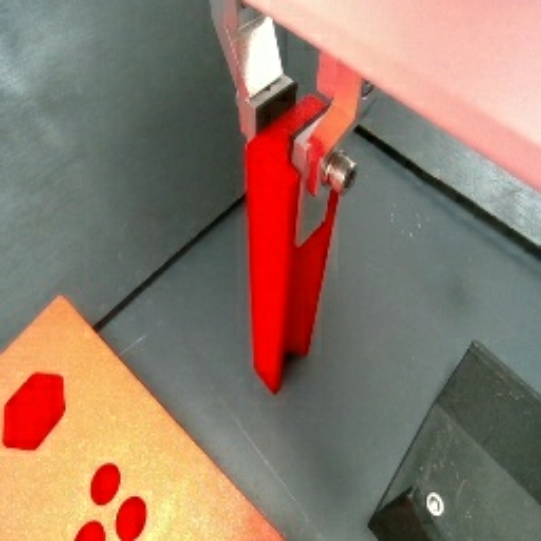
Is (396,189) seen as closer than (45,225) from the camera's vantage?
No

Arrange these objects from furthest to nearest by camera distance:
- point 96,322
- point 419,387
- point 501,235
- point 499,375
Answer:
point 501,235 > point 96,322 > point 419,387 > point 499,375

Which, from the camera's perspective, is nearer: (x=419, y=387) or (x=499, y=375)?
(x=499, y=375)

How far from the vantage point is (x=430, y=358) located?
245 millimetres

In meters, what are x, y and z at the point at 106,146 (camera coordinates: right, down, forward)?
(-0.122, -0.073, 0.255)

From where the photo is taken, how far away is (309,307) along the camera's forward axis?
0.210 m

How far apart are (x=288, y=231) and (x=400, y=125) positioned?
24.7cm

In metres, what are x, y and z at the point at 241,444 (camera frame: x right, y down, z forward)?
(-0.015, 0.087, 0.222)

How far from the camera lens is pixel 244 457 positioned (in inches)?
8.60

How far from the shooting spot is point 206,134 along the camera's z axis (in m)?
0.295

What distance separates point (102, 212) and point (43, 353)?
3.60 inches

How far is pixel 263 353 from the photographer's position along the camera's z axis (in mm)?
223

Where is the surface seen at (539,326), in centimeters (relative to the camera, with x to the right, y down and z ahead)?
(21.3, 3.1, 25.3)

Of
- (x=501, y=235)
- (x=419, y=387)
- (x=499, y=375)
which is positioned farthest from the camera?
(x=501, y=235)

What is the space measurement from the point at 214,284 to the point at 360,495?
0.160 m

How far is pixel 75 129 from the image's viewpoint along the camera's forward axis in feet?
0.801

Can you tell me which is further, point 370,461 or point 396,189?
point 396,189

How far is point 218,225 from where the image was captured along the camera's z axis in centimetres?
31.0

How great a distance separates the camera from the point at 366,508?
20.3 cm

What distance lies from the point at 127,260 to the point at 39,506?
0.140 m

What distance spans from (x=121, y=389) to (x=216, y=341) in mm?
82

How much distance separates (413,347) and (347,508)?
0.102m

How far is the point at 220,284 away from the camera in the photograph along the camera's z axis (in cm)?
28.1
